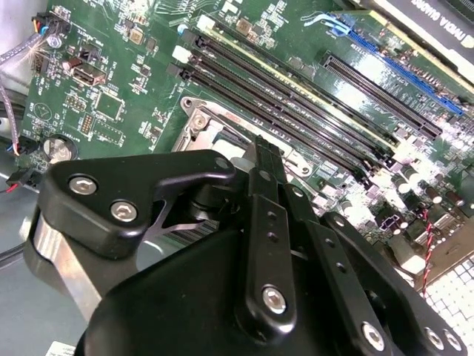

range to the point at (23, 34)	18.9 centimetres
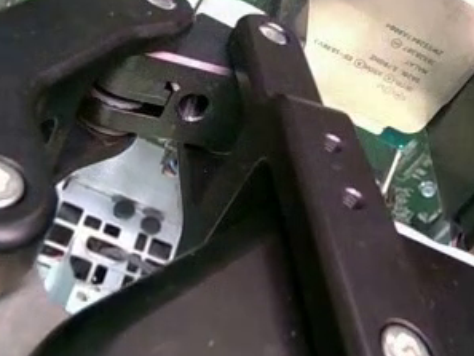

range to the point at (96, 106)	10.4 centimetres
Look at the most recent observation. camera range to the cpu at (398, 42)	14.1 centimetres
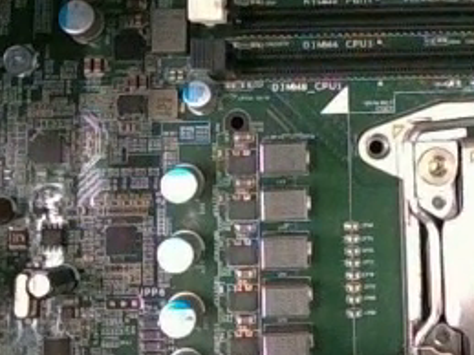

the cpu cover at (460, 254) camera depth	15.6 centimetres
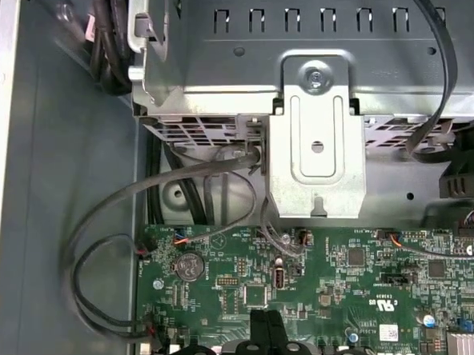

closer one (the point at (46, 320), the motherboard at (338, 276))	the point at (46, 320)
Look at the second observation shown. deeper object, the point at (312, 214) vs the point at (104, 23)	the point at (104, 23)
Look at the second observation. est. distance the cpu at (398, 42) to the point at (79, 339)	10.5 centimetres
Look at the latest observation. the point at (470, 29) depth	16.2 centimetres
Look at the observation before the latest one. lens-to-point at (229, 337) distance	16.8 centimetres
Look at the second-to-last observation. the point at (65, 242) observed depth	17.2 centimetres
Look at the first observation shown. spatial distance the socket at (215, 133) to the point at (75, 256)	13.5 centimetres
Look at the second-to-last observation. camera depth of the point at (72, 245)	17.3 centimetres
